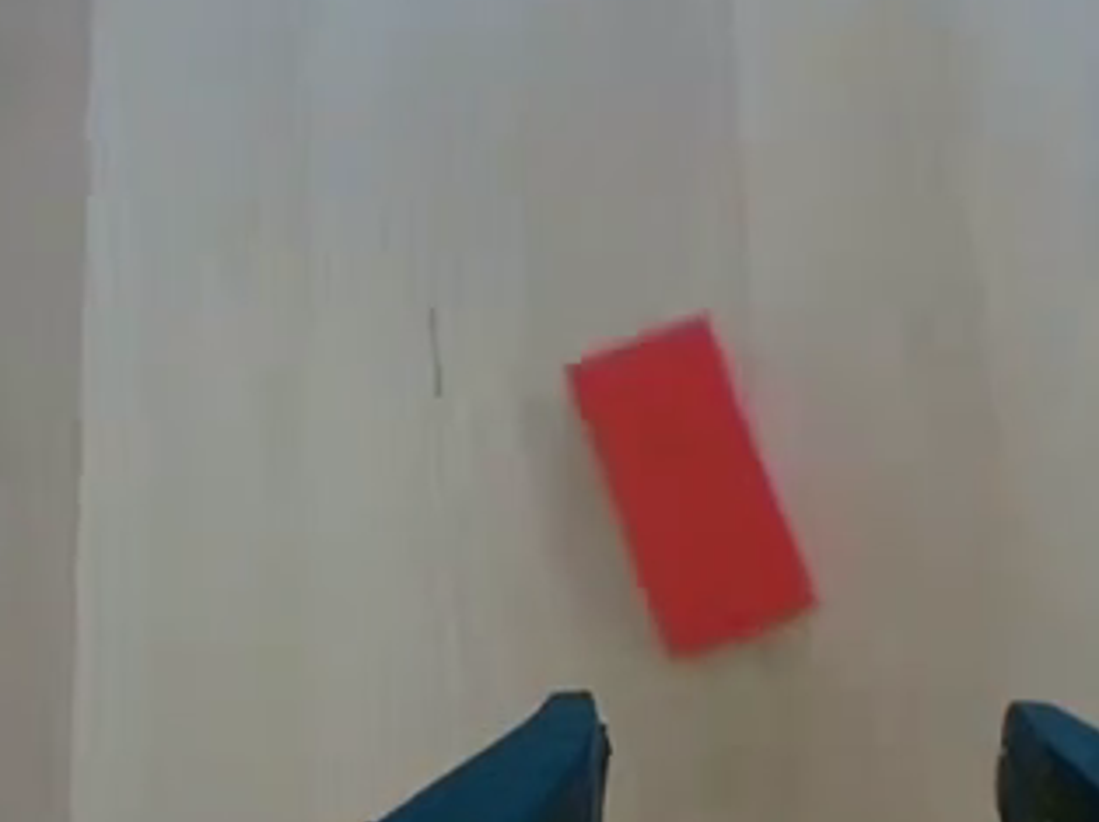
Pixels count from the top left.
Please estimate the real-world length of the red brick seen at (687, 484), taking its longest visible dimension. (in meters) 0.064 meters.
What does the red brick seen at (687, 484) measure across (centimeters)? Looks like 3.1 centimeters.
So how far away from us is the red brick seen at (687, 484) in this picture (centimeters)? I'd say 22.5 centimeters.
